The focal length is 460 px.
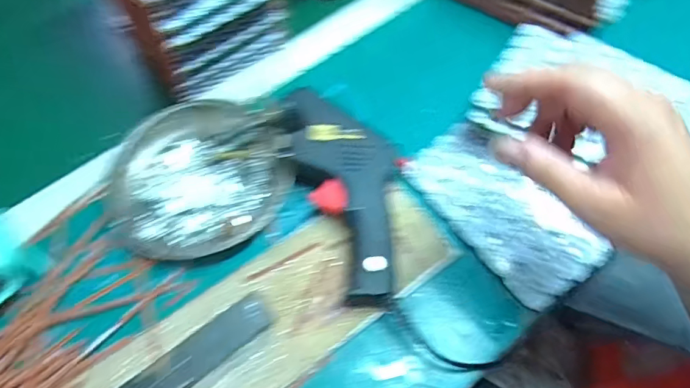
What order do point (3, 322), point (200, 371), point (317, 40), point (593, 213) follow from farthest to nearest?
point (317, 40) → point (3, 322) → point (200, 371) → point (593, 213)

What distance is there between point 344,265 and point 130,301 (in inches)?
6.28

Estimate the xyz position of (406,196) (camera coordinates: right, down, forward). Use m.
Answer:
(0.050, 0.002, 0.373)

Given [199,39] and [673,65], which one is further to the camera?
[673,65]

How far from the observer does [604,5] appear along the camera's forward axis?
1.399ft

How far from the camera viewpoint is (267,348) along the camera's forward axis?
31.8 cm

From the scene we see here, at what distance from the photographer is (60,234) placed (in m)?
0.359

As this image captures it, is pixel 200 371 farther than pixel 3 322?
No

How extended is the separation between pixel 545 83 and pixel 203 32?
0.276 metres

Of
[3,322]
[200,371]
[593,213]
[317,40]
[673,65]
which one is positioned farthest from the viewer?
[673,65]

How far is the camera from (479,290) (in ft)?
1.125

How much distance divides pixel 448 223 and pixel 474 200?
29mm

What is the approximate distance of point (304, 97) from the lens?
398mm

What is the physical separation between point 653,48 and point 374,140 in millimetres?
461

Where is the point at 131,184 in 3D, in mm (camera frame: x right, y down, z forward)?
(-177, -8, 380)

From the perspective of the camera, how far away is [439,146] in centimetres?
39.7

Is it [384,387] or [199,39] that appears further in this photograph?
[199,39]

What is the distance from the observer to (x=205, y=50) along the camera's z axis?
0.399m

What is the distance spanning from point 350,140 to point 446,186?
8.8cm

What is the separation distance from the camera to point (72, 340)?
32.5cm

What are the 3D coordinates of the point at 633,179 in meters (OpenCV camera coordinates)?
(0.136, -0.007, 0.217)

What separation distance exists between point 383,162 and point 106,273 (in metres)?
0.228

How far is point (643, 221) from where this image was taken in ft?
0.710
